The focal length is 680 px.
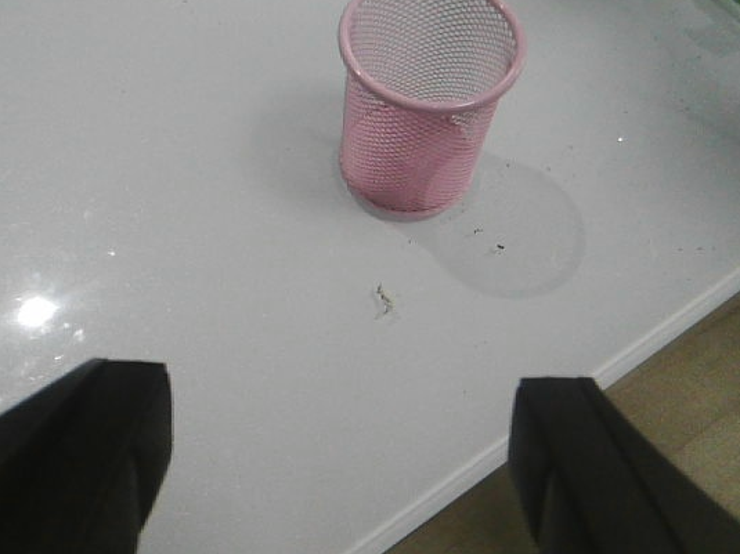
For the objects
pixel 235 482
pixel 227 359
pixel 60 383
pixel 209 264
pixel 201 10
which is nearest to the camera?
pixel 60 383

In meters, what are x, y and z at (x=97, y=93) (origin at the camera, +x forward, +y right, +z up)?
(0.415, -0.169, 0.114)

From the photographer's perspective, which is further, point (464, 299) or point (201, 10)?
point (201, 10)

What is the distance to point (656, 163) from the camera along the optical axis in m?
0.421

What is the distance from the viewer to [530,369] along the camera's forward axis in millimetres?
356

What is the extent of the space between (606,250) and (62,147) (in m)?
0.322

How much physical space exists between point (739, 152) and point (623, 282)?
0.129 m

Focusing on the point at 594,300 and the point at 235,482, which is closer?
the point at 235,482

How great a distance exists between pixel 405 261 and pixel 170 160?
0.151m

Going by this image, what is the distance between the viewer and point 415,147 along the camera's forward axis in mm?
333

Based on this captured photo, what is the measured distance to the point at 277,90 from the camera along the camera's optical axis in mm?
426

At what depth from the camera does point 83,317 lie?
0.350m

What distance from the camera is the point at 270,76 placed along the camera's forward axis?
0.430 meters

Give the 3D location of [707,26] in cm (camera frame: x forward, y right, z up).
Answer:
(47.7, 23.4, 17.4)

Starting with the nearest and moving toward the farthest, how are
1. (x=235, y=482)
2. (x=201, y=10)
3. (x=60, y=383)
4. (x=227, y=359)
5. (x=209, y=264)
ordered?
(x=60, y=383) < (x=235, y=482) < (x=227, y=359) < (x=209, y=264) < (x=201, y=10)

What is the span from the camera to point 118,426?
0.093 m

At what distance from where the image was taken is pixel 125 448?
0.089 meters

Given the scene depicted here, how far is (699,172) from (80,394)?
16.22 inches

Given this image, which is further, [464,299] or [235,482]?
[464,299]

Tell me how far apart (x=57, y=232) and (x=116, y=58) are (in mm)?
129

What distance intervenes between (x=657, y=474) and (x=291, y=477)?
257mm

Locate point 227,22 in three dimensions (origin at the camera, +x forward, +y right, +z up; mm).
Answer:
(448, -95, 170)

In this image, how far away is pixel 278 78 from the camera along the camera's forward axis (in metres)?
0.430
